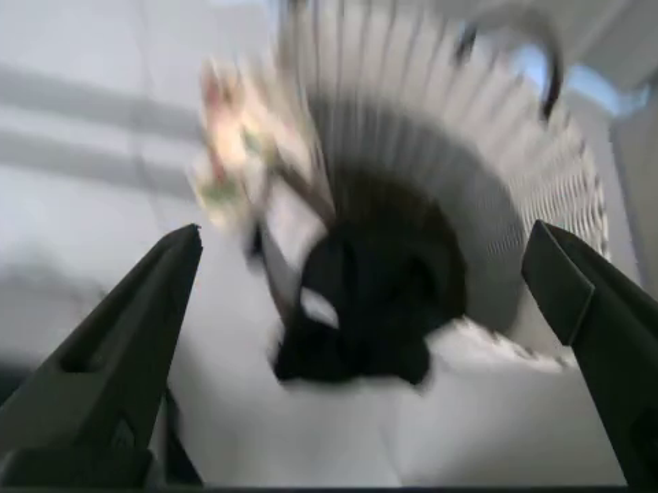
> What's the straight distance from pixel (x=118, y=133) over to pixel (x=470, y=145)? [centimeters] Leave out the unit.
72.1
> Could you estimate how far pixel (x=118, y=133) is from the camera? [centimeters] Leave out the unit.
93.9
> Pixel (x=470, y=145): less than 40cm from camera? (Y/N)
N.
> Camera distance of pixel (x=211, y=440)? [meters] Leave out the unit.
0.740
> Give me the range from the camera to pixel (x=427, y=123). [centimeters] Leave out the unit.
67.0
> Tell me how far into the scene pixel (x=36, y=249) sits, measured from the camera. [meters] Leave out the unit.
0.808
